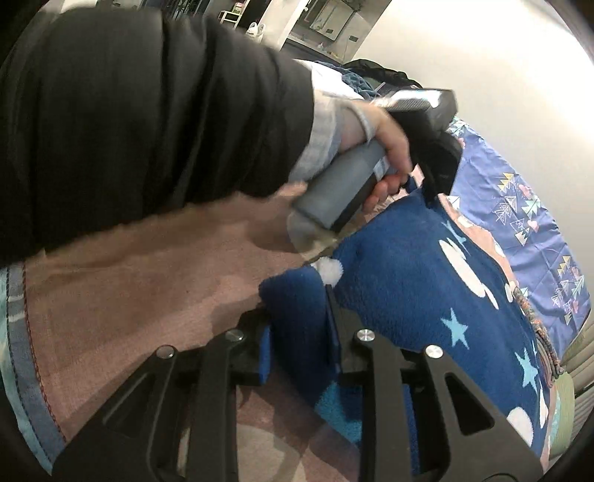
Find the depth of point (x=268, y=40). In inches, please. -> The distance from the camera to point (x=268, y=40) is 82.0 inches.
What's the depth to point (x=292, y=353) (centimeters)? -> The distance from the camera to point (x=292, y=353) is 9.4 centimeters.
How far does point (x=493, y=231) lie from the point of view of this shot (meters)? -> In this image, the depth of point (x=493, y=231) is roughly 0.783 meters.
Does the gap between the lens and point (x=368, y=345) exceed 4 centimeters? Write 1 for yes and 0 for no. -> 1
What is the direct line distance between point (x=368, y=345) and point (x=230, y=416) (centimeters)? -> The distance of point (x=368, y=345) from point (x=230, y=416) is about 5.1 centimeters.
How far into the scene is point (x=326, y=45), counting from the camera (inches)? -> Point (x=326, y=45) appears at a camera distance of 108.7 inches.
